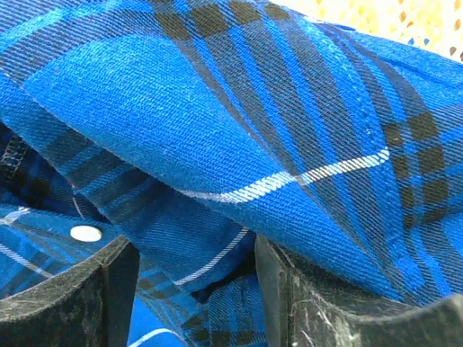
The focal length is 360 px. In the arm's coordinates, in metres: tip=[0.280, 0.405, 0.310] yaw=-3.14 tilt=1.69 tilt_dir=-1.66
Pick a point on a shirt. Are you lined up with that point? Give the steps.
Shirt: pixel (181, 114)
Where the gripper would land if lowered vertically: (197, 236)
Gap right in the picture ≈ 0.038 m (as if seen from straight overhead; perspective puts the point's pixel left of the landing spot)
Gap up in the picture ≈ -0.018 m (as if seen from straight overhead; perspective puts the point's pixel above the landing spot)
Picture right, in the arm's axes = (cos(yaw), sin(yaw)) = (cos(-3.14), sin(-3.14)) = (-1.000, -0.002)
Picture up, in the arm's axes = (-sin(yaw), cos(yaw)) = (0.002, -1.000)
Move = gap right × picture right + gap up × picture up = 0.038 × (-1.000, -0.002) + (-0.018) × (0.002, -1.000) = (-0.038, 0.018) m
Target = tip + move = (0.280, 0.405) + (-0.038, 0.018) = (0.242, 0.423) m
Distance to move = √((-0.038)² + 0.018²) = 0.042 m
Lined up (within 0.02 m)? 0.042 ≥ 0.02, so no
